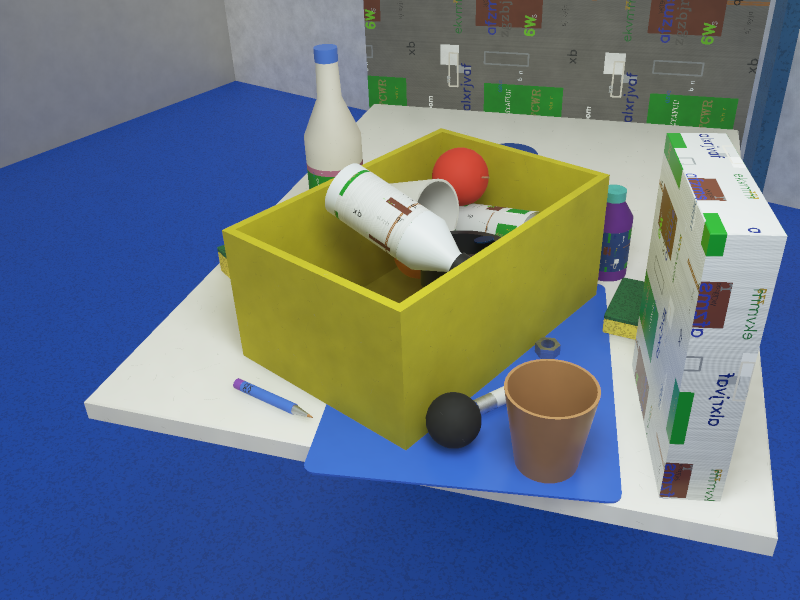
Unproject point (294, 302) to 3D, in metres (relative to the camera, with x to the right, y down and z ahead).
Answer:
(-0.111, 0.003, 0.852)

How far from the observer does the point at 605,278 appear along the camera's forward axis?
43.08 inches

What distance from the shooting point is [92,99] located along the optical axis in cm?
402.2

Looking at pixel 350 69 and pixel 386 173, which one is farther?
pixel 350 69

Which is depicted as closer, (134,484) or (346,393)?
(346,393)

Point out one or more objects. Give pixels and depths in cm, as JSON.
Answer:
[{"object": "box", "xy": [702, 311], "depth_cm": 65.2}, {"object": "cup", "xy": [545, 436], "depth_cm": 74.1}]

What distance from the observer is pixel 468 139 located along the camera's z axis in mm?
1084

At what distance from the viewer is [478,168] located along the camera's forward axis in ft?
3.34

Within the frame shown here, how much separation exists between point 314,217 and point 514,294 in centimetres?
26.0

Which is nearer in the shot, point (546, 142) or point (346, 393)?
point (346, 393)

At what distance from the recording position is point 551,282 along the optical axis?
95.3cm

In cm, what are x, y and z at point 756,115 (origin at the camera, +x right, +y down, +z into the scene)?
(107.9, -55.8, 245.9)

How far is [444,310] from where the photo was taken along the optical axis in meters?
0.80

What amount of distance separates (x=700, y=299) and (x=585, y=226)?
33.7cm

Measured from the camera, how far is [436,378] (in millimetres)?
828

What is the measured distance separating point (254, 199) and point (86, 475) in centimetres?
159.1

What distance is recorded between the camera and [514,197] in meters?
1.07

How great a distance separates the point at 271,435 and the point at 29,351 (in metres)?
1.93
